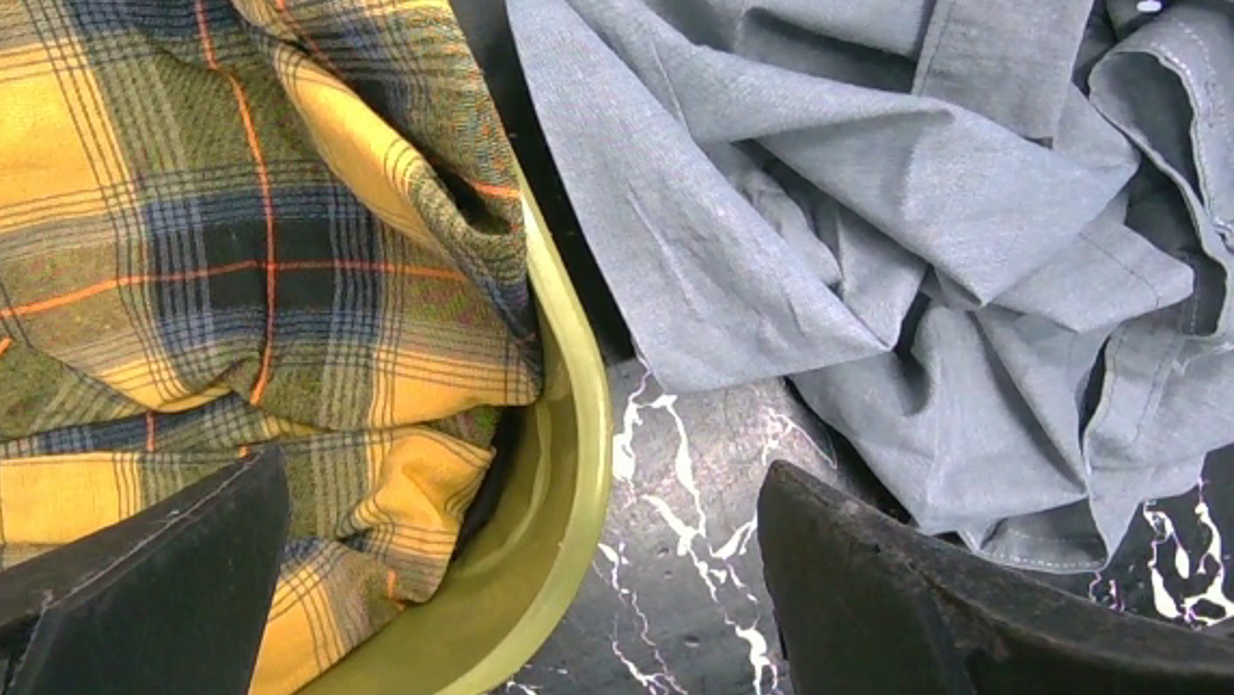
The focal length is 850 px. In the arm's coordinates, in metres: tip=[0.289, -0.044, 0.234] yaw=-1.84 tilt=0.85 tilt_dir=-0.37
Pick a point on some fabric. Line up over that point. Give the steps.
Fabric: pixel (171, 234)
Spot straight below the gripper: (481, 416)
Gap right in the picture ≈ -0.098 m
Gap up in the picture ≈ 0.057 m
Picture right, in the arm's axes = (cos(yaw), sin(yaw)) = (cos(-1.84), sin(-1.84)) = (-0.266, -0.964)
Picture up, in the arm's axes = (-sin(yaw), cos(yaw)) = (0.964, -0.266)
Move = gap right * picture right + gap up * picture up = -0.098 * (-0.266, -0.964) + 0.057 * (0.964, -0.266) = (0.081, 0.079) m
Target = tip + move = (0.289, -0.044) + (0.081, 0.079) = (0.370, 0.035) m
Distance to move = sqrt(0.081^2 + 0.079^2) = 0.113 m
Lined up before moving (within 0.02 m)? 0.113 >= 0.02, so no
